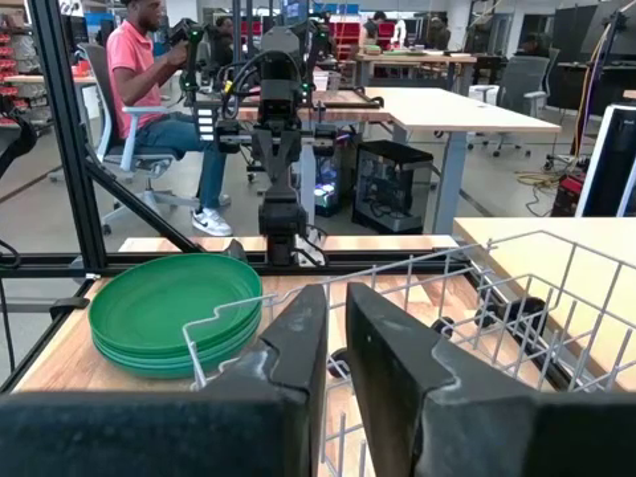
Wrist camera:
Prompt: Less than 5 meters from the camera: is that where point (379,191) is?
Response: yes

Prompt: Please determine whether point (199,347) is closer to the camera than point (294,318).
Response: no

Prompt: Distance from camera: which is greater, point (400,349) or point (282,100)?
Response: point (282,100)

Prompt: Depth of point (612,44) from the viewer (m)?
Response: 3.805 meters

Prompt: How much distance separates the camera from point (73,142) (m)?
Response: 0.715 meters

